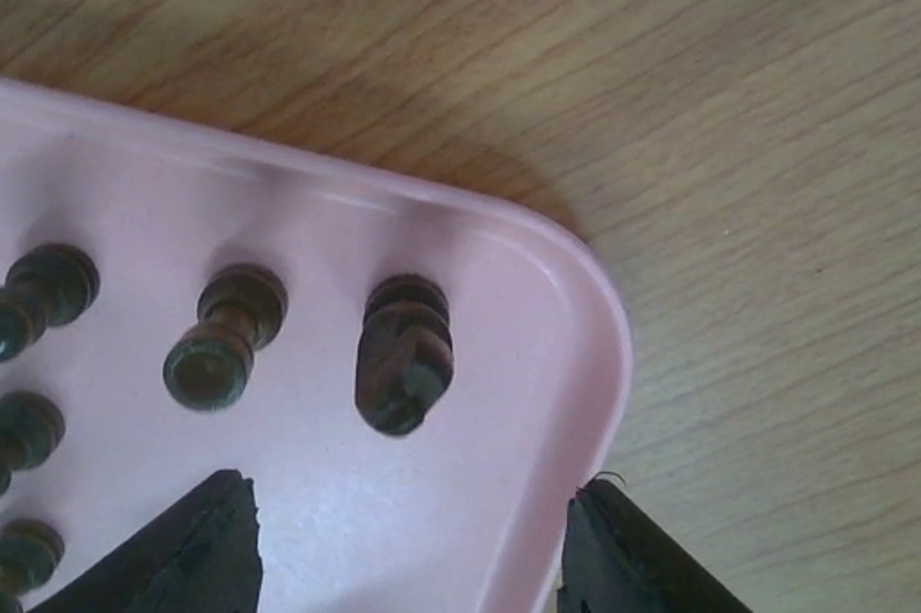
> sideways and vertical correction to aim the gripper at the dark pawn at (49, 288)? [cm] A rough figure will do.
7 cm left, 1 cm up.
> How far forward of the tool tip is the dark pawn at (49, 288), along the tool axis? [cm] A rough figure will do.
4 cm.
